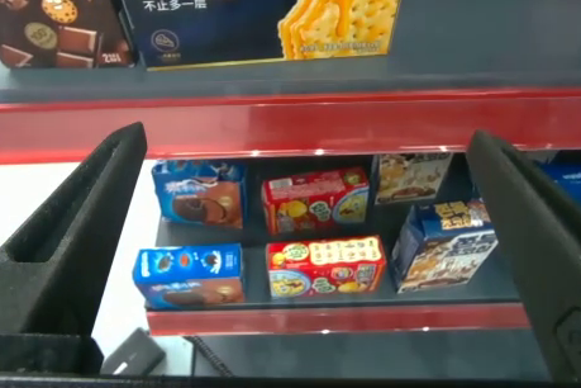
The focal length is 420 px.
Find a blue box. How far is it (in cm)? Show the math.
Location: (185, 275)
Edge pixels: (134, 279), (241, 273)
Span in pixels = sqrt((241 - 134)^2 + (279 - 273)^2) = 107 px
True span: about 12.0 cm
Distance = focal length * true span / span in pixels = 420 * 12.0 / 107 = 47.1 cm
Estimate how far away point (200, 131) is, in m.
0.239
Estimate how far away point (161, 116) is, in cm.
23.2
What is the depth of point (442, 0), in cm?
27.4
